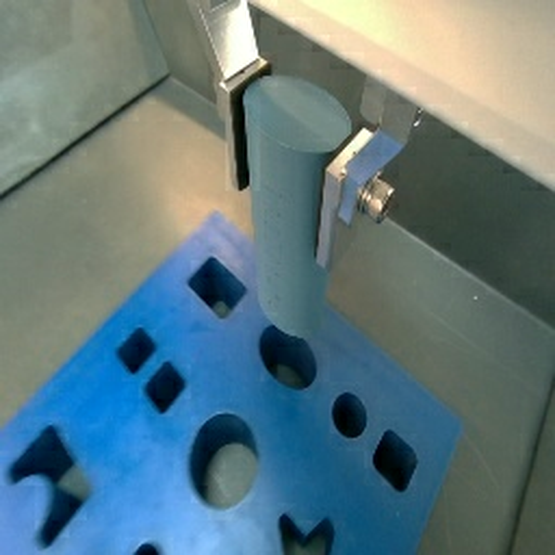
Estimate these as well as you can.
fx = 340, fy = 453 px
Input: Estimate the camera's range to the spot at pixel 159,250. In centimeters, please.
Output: 35.3 cm
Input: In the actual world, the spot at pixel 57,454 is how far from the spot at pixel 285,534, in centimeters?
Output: 16.6 cm
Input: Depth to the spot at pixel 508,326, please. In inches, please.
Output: 11.9 in
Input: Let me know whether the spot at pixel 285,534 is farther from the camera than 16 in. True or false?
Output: false
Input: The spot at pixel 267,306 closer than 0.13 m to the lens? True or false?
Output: false
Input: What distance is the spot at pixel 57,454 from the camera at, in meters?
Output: 0.239 m
